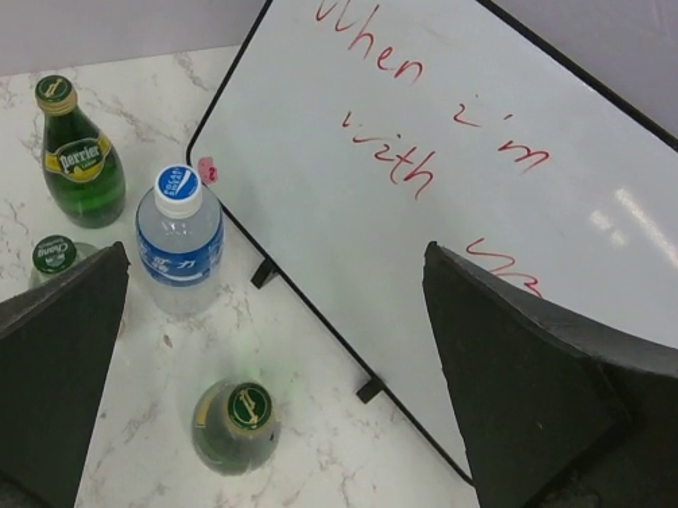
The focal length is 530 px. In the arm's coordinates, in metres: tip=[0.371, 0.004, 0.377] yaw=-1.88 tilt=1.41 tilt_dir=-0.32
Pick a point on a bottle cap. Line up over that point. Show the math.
Bottle cap: at (178, 192)
Where the gripper would land: (240, 382)
Error right in the picture ≈ -0.043 m
Error up in the picture ≈ 0.108 m
Picture right, in the arm's axes = (cos(yaw), sin(yaw)) = (cos(-1.88), sin(-1.88)) = (-0.304, -0.953)
Picture up, in the arm's axes = (-sin(yaw), cos(yaw)) = (0.953, -0.304)
Move = error right × picture right + error up × picture up = -0.043 × (-0.304, -0.953) + 0.108 × (0.953, -0.304) = (0.116, 0.008) m
Target = tip + move = (0.371, 0.004) + (0.116, 0.008) = (0.487, 0.012) m
Length of the move = √(0.116² + 0.008²) = 0.116 m
Lined up before moving (within 0.02 m)? 0.116 ≥ 0.02, so no
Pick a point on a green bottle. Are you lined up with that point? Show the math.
Green bottle: at (235, 423)
Where the gripper would land: (240, 382)
Error right in the picture ≈ -0.002 m
Error up in the picture ≈ -0.021 m
Picture right, in the arm's axes = (cos(yaw), sin(yaw)) = (cos(-1.88), sin(-1.88)) = (-0.304, -0.953)
Picture up, in the arm's axes = (-sin(yaw), cos(yaw)) = (0.953, -0.304)
Move = error right × picture right + error up × picture up = -0.002 × (-0.304, -0.953) + (-0.021) × (0.953, -0.304) = (-0.019, 0.008) m
Target = tip + move = (0.371, 0.004) + (-0.019, 0.008) = (0.352, 0.012) m
Length of the move = √((-0.019)² + 0.008²) = 0.021 m
Lined up (within 0.02 m)? 0.021 ≥ 0.02, so no
